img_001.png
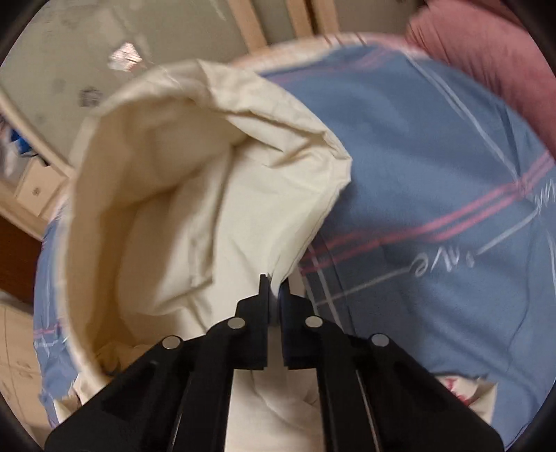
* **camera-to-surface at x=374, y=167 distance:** 8 inches.
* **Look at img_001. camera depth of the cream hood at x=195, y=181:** 7 inches.
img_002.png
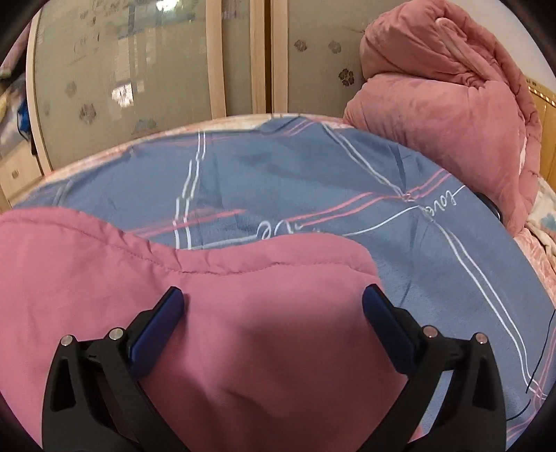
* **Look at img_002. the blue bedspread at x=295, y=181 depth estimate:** 12 inches.
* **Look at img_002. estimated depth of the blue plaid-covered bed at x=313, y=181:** 12 inches.
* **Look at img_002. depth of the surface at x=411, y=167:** 12 inches.
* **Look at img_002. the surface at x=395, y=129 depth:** 16 inches.
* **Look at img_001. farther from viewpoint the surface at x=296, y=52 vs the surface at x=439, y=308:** The surface at x=296, y=52.
